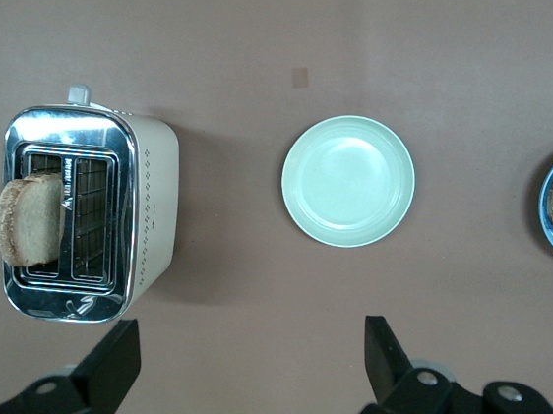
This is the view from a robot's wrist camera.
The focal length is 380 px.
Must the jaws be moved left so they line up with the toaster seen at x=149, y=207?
yes

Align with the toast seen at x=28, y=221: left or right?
That's left.

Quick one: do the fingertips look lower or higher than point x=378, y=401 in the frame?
The fingertips are higher in the frame.

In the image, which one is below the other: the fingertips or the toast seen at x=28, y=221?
In the image, the fingertips are below the toast seen at x=28, y=221.

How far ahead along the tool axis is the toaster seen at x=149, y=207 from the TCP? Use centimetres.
I'd say 30.1 cm.

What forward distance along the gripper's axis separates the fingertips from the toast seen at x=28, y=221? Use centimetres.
Estimated 23.7 cm.

